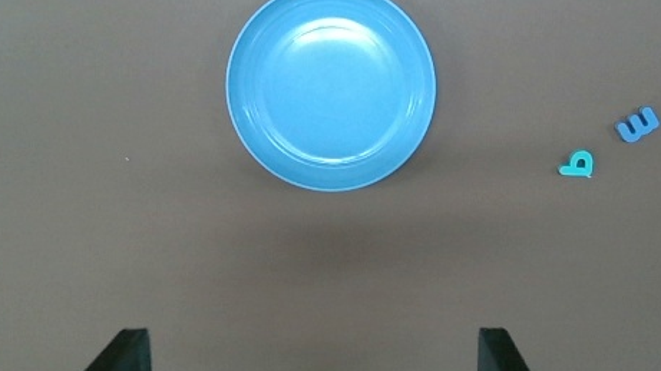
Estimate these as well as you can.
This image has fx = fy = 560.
Q: How far forward along the approach axis does the blue plate near (329, 75) sit relative to the gripper's fingertips in millimetres? Just the number.
A: 383
